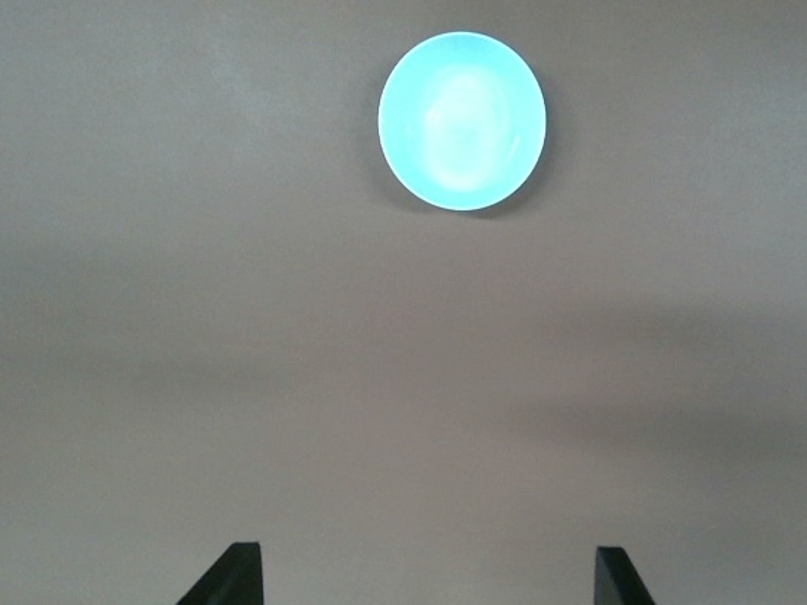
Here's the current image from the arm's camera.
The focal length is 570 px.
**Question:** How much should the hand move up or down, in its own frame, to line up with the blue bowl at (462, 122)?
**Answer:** Looks like 20.6 cm up.

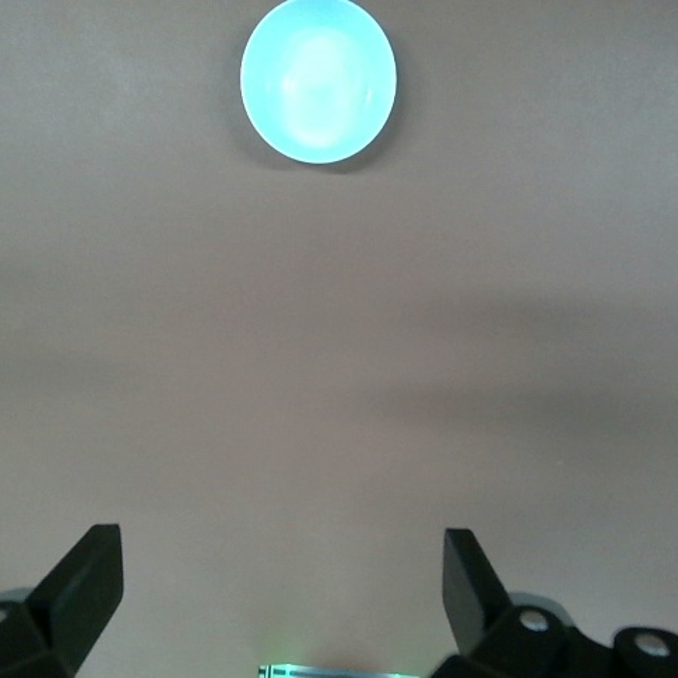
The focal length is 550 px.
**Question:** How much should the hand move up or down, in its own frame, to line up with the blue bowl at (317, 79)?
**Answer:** Looks like 24.2 cm up.

